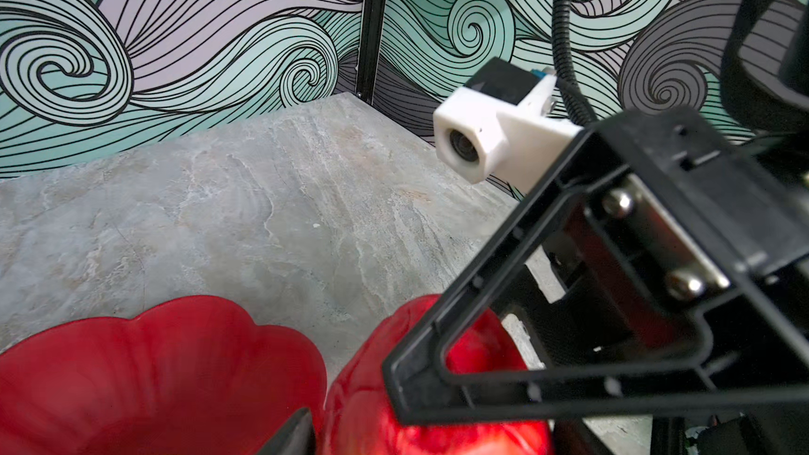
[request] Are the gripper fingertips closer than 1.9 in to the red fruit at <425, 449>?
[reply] Yes
